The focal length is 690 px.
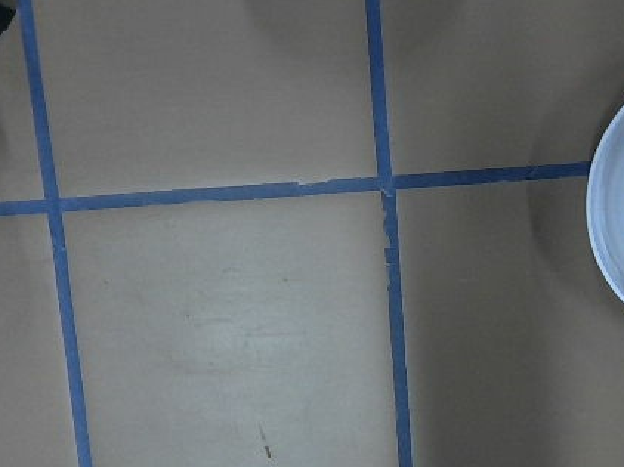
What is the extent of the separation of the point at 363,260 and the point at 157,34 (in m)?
0.212

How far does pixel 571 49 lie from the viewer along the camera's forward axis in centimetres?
46.5

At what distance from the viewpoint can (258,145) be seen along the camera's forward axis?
0.496 m

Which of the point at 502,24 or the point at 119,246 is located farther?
the point at 119,246

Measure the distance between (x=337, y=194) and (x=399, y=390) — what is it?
6.08 inches

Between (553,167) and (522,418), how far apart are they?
0.189 metres

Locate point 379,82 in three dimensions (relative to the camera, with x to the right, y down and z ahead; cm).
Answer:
(4.7, -10.5, 48.0)

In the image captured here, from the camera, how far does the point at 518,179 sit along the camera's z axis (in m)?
0.482

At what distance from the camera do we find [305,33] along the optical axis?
1.575 ft

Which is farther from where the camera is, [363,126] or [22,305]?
[22,305]

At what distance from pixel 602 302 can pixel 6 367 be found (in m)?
0.447

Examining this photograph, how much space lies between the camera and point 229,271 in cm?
51.2

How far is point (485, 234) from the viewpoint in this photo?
1.606 feet

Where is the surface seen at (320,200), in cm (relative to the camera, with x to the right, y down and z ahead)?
(0.6, -2.4, 49.7)

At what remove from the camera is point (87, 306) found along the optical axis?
52.6 cm

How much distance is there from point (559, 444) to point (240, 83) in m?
0.354

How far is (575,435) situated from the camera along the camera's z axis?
50.3cm

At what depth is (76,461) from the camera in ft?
1.788

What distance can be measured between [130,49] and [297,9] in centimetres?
11.9

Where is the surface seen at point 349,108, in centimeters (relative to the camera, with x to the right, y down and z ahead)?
(2.7, -8.7, 48.5)

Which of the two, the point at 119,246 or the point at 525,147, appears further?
the point at 119,246
